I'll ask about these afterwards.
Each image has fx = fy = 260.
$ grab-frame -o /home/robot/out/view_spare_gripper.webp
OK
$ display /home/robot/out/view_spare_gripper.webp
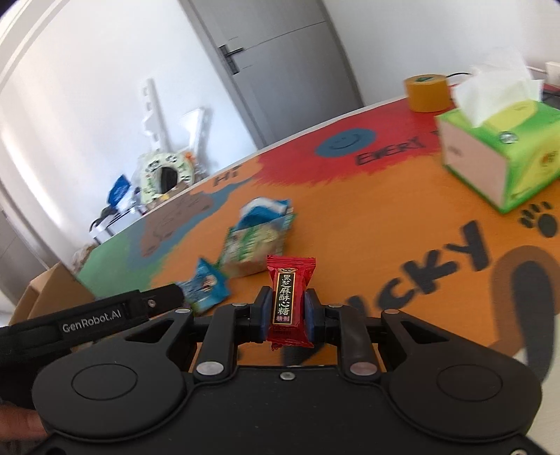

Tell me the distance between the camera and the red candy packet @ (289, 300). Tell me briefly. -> 4.9 inches, roughly.
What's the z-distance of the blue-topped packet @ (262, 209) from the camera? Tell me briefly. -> Around 10.1 inches.
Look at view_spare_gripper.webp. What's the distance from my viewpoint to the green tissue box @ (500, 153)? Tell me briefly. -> Depth: 5.2 inches.
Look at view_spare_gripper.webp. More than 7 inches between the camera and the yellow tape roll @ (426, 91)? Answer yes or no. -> Yes.
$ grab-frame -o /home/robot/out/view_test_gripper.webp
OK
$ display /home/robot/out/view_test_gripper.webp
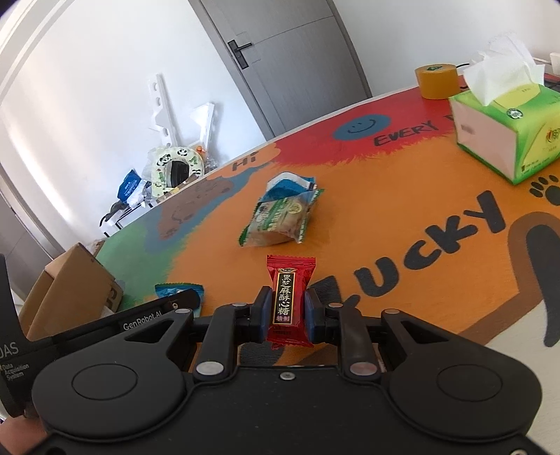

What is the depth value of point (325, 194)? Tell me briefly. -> Approximately 10.8 inches.
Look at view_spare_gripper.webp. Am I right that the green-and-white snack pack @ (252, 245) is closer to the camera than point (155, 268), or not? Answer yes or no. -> Yes.
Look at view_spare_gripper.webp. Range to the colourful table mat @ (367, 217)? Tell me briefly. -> Roughly 9.0 inches from the viewpoint.
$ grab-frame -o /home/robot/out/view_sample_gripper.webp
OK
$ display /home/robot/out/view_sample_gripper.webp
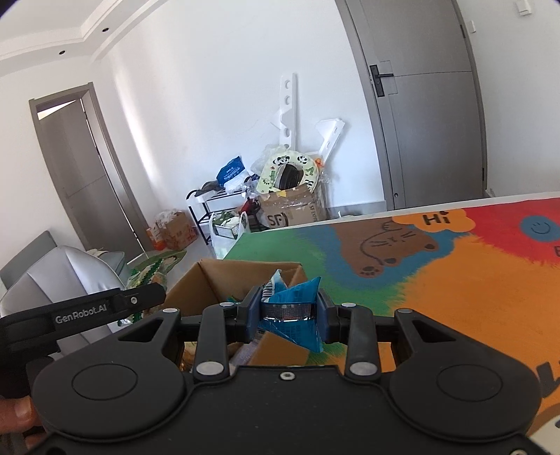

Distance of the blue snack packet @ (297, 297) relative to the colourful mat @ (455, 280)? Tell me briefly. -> It's about 11.2 inches.
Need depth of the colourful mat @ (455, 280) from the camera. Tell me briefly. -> Depth: 11.8 inches.
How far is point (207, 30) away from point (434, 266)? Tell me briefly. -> 85.2 inches or so.
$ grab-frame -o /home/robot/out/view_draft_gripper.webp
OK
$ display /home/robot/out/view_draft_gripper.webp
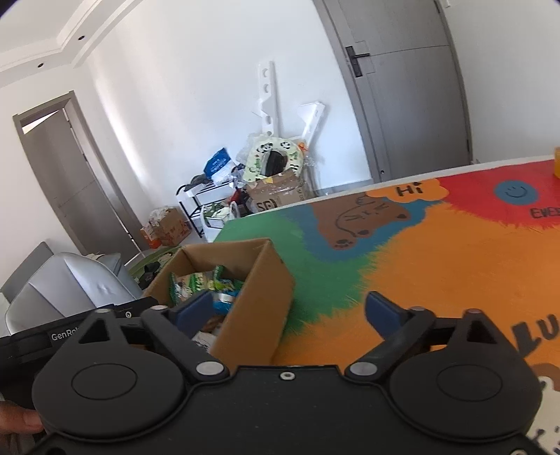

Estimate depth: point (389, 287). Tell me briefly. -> Roughly 11.9 inches from the viewpoint.
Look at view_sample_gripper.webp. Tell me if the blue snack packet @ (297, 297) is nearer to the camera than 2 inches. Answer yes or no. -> No.
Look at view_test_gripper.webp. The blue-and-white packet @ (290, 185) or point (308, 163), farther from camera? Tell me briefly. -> Farther: point (308, 163)
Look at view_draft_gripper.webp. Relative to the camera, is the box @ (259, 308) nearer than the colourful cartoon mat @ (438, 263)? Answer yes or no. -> Yes.
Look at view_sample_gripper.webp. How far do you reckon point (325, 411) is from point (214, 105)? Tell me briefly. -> 85.4 inches or so.
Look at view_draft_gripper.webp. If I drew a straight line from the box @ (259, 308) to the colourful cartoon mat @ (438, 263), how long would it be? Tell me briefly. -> Straight line: 9.1 inches.
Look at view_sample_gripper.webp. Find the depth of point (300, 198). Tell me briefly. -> Close to 67.8 inches.
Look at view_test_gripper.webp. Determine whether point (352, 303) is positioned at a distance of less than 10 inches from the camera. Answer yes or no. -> Yes.
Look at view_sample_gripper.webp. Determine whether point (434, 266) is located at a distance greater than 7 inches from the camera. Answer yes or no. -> Yes.
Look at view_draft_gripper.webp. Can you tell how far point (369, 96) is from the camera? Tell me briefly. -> Somewhere near 61.7 inches.
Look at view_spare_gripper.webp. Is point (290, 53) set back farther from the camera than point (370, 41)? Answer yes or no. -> Yes.
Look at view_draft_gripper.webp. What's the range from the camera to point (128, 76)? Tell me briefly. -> That's 68.6 inches.
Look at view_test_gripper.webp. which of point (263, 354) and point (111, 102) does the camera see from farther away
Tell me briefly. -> Farther: point (111, 102)
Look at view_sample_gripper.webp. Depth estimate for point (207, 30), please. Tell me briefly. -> It's about 59.9 inches away.
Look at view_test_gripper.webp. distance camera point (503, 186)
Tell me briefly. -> Estimated at 6.6 inches.
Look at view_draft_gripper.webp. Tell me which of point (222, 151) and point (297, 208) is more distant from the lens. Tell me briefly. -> That would be point (222, 151).
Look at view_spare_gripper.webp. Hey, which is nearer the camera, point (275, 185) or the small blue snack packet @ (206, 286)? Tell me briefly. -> Looks like the small blue snack packet @ (206, 286).
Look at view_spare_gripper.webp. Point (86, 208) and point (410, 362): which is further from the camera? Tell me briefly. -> point (86, 208)
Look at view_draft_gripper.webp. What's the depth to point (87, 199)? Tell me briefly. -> About 82.5 inches.
